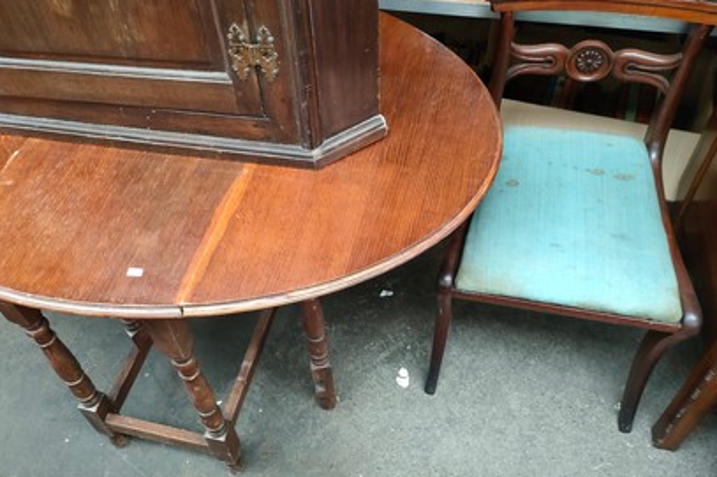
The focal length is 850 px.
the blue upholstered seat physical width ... 0.40 m
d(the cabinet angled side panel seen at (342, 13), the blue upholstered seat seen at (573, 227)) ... 0.68 m
